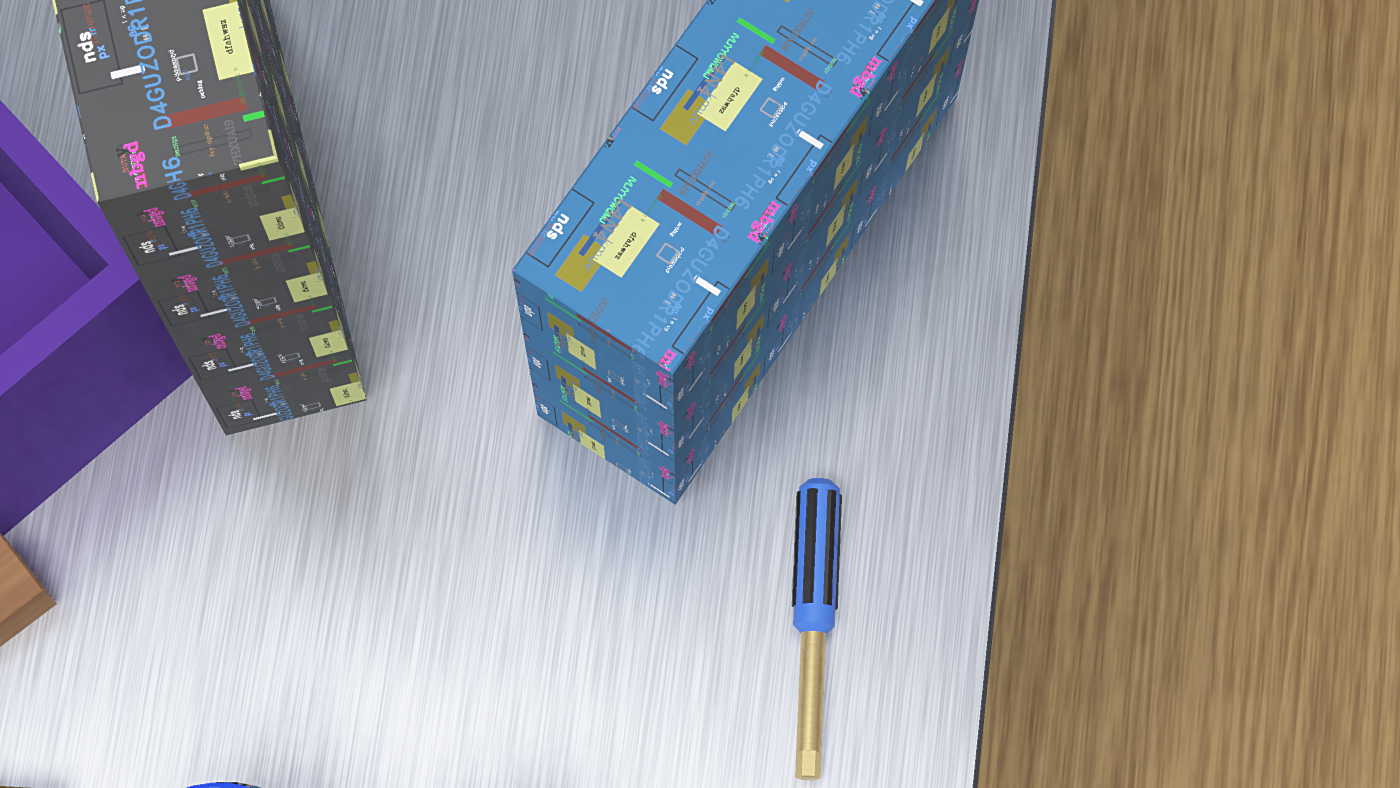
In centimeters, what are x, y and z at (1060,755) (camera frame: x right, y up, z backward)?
(23.9, -24.0, -202.9)

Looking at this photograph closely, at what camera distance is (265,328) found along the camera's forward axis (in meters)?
1.08

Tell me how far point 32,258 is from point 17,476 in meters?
0.11

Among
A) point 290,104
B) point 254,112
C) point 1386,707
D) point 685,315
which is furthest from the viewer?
point 1386,707

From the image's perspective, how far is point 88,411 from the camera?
44.90 inches

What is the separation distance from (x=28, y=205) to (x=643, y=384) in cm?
28.5

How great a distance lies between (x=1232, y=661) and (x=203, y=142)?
4.103 feet

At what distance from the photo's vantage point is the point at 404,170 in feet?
3.99

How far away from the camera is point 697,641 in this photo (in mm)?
1165

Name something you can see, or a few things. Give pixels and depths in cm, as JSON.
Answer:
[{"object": "box", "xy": [725, 216], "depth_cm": 102.1}]

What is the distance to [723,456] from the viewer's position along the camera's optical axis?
1185mm

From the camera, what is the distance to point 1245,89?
2.16 meters

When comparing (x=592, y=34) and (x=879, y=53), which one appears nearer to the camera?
(x=879, y=53)

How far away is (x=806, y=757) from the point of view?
1140 millimetres

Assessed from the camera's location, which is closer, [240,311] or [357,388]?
[240,311]

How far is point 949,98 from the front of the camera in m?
1.21

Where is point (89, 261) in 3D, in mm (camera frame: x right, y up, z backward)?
(-227, 49, -1138)

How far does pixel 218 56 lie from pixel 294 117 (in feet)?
0.79
